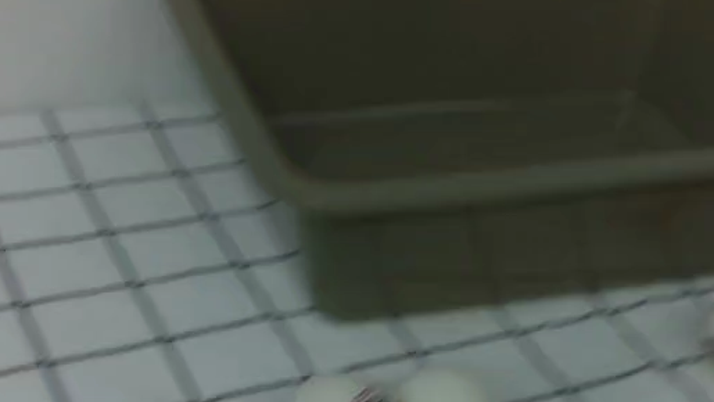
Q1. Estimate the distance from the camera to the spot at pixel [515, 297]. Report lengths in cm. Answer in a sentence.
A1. The depth of the spot at pixel [515, 297] is 59.4 cm.

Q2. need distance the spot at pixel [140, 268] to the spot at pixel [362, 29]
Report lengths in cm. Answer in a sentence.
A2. The distance from the spot at pixel [140, 268] to the spot at pixel [362, 29] is 17.4 cm.

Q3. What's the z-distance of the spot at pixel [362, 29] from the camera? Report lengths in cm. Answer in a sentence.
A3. From the lens, the spot at pixel [362, 29] is about 65.8 cm away.

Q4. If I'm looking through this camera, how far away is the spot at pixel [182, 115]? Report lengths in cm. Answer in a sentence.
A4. The distance between the lens and the spot at pixel [182, 115] is 70.0 cm.

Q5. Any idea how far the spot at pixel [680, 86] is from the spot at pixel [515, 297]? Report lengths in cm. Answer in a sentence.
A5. As the crow flies, the spot at pixel [680, 86] to the spot at pixel [515, 297] is 18.7 cm.

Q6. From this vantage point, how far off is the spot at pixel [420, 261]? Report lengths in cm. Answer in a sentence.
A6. The distance between the lens and the spot at pixel [420, 261] is 53.0 cm.

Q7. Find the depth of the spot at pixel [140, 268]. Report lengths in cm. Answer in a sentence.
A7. Along the camera's viewing axis, the spot at pixel [140, 268] is 58.8 cm out.

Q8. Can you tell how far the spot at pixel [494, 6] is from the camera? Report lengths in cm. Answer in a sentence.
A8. The spot at pixel [494, 6] sits 68.2 cm from the camera.

